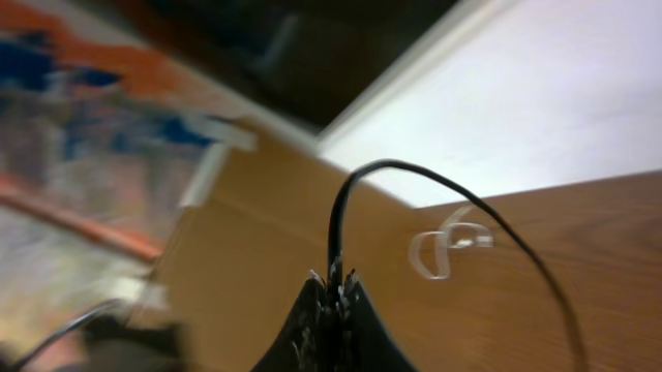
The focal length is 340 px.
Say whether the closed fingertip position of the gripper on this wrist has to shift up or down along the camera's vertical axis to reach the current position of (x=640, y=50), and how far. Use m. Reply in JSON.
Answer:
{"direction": "up", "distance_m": 0.172}

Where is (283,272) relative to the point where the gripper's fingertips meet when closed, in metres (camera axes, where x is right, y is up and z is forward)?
(-0.119, -0.203, 0.813)

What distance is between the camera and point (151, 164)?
33.81 inches

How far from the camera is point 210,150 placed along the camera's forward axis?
90.8cm

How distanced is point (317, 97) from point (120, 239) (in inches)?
23.43

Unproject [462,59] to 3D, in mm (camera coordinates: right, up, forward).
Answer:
(180, 167, 446)

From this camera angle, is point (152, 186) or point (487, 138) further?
point (152, 186)

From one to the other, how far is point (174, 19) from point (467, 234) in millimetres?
908

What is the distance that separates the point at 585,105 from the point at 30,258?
3.568 ft

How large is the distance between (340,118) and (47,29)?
2.502ft

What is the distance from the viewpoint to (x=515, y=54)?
0.404m

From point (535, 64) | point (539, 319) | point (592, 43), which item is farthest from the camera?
point (539, 319)

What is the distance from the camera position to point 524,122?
506 millimetres

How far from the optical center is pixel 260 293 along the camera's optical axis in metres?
0.880

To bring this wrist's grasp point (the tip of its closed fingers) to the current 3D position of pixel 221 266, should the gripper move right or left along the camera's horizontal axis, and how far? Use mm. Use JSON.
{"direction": "left", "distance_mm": 274}

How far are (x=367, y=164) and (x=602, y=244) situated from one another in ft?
1.717

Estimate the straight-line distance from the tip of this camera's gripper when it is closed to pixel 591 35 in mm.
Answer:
418

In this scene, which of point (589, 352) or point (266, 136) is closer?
point (589, 352)

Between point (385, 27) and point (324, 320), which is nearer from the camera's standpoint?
point (324, 320)

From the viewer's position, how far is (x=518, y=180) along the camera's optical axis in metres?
0.661

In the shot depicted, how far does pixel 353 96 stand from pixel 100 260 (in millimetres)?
711

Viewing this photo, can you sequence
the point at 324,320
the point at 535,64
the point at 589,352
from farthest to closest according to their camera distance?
the point at 589,352 → the point at 535,64 → the point at 324,320

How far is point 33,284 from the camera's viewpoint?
0.743 metres

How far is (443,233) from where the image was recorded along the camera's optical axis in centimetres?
86.7

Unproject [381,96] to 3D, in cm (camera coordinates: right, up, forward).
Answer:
(9.7, 16.1, 61.5)

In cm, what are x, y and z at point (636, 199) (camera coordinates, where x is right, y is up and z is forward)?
(45.2, -2.3, 48.7)

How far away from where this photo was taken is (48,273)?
754mm
